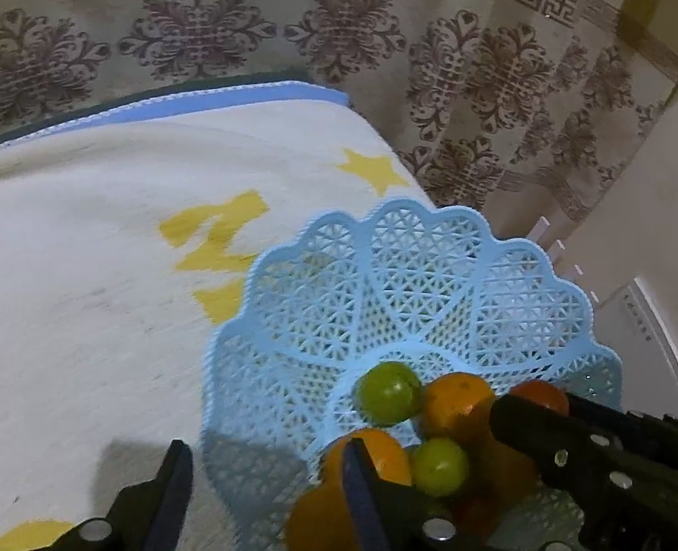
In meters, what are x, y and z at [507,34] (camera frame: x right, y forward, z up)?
(0.191, 0.374, 0.265)

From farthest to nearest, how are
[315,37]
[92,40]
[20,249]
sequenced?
[315,37] → [92,40] → [20,249]

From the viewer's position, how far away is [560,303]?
0.22 meters

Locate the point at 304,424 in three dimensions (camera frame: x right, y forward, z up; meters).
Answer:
(-0.015, 0.184, -0.069)

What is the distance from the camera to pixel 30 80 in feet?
0.89

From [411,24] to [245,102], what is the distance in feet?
0.64

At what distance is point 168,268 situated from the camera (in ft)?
0.71

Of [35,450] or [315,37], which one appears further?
[315,37]

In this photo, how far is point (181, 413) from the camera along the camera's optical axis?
180 mm

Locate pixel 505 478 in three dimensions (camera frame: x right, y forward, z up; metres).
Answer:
(0.081, 0.168, -0.089)

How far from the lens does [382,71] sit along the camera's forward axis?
1.436 ft

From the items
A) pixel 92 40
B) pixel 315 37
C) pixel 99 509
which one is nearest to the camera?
pixel 99 509

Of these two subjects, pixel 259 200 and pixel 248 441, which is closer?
pixel 248 441

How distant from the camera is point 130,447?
0.17 m

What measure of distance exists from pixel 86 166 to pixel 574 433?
31.9 centimetres

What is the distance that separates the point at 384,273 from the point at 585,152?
0.74 metres

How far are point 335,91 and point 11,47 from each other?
0.993 feet

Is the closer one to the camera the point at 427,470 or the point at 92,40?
the point at 427,470

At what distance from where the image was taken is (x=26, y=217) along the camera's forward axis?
22.6 centimetres

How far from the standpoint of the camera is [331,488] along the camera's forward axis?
0.443 ft

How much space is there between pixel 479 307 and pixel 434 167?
0.35 m

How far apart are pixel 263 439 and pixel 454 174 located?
1.539ft

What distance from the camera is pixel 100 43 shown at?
11.46 inches
